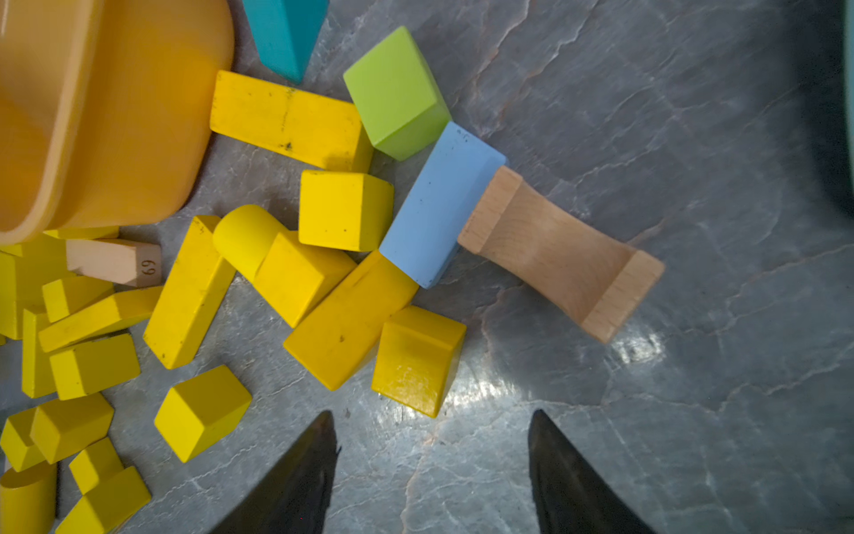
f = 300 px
left shift needed to align gripper with the green block seen at (398,101)? Return a boolean.
true
Please report the distance between the lens and the yellow cube seen at (206,405). Round it. Answer in a sentence.
The z-distance from the camera to the yellow cube seen at (206,405) is 7 inches.
From the jaws, how far left or right is the yellow cube seen at (206,405)? Round it. Answer in a sentence.
The left-right offset of the yellow cube seen at (206,405) with respect to the end effector is 5 inches left.
In the wrist camera, up or down from the end effector centerline, how far is the green block seen at (398,101)? Round it. Answer in a sentence.
In the gripper's frame, the green block seen at (398,101) sits relative to its pointing line, up or down, at 3 inches up.
